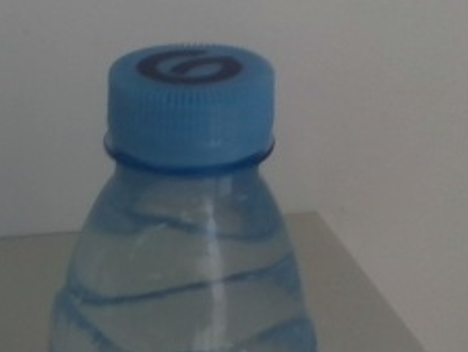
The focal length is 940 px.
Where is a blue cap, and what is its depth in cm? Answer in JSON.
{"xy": [191, 90], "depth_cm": 16.9}
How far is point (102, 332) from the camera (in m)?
0.192
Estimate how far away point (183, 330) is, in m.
0.187
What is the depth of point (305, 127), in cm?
45.7
